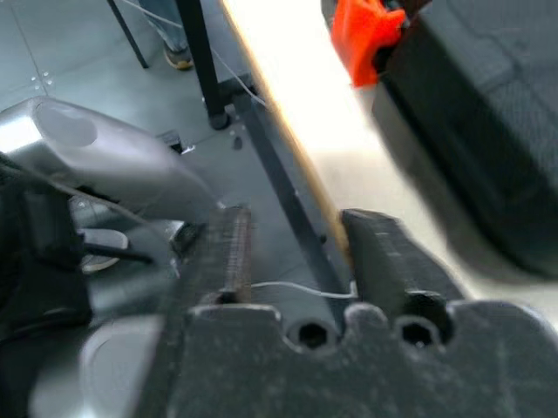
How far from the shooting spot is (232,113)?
112.0 cm

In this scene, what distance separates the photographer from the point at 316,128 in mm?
185

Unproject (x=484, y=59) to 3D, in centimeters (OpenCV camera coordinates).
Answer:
(7.1, -5.0, 11.6)

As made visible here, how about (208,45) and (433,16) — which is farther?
(208,45)

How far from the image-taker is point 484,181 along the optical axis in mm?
126

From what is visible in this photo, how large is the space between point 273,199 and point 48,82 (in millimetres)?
896

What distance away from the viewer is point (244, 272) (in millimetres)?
70

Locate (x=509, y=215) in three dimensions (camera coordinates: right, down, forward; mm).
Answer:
(82, 3, 121)

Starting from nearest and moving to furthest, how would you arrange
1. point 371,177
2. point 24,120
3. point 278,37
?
point 371,177 → point 278,37 → point 24,120

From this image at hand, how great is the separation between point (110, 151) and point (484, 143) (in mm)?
354

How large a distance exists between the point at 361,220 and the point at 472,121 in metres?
0.063

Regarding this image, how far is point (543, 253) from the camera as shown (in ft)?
0.397

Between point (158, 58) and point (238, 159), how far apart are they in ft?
1.694

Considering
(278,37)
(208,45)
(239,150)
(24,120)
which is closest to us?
(278,37)

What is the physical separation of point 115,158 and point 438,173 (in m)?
0.332

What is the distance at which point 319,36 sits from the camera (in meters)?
0.210

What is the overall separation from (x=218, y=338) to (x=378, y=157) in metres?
0.142

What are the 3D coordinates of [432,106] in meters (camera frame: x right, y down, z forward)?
(0.062, -0.040, 0.137)

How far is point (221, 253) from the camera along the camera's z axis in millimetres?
74

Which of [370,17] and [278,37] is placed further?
[278,37]

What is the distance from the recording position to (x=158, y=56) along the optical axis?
123.4cm

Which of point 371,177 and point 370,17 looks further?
point 371,177

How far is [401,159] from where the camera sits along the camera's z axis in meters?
0.170
